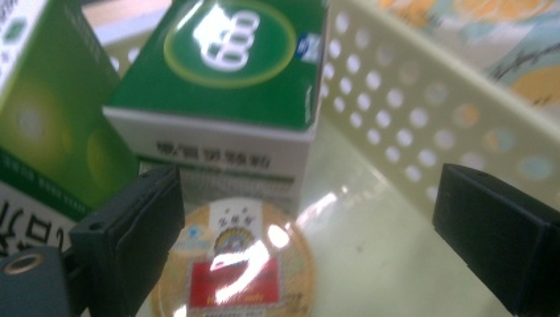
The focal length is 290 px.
how much further is the spot at (382, 99) than the spot at (172, 293) from the cam
1) 19 mm 2) 31 mm 3) 78 mm 4) 49 mm
2)
Estimate the extra distance from the camera to the spot at (268, 53) compared with the spot at (19, 65).
1) 7 mm 2) 29 mm 3) 14 mm
2)
Quick one: the spot at (390, 209) or the spot at (115, 169), which is farther out from the camera?
1) the spot at (390, 209) 2) the spot at (115, 169)
1)
Tell me how far into the scene the spot at (369, 267) sits, measured from the camera.
1) 69 mm 2) 149 mm
2)
What is the true 3D distance from the spot at (390, 209) to the spot at (115, 169)?
1) 102 mm 2) 147 mm
2)
How far is the spot at (19, 65) located from the spot at (268, 53)?
1) 82 mm 2) 50 mm 3) 134 mm 4) 219 mm
1)
The spot at (382, 99) from the spot at (369, 267), distance?
1) 167 mm 2) 88 mm
2)
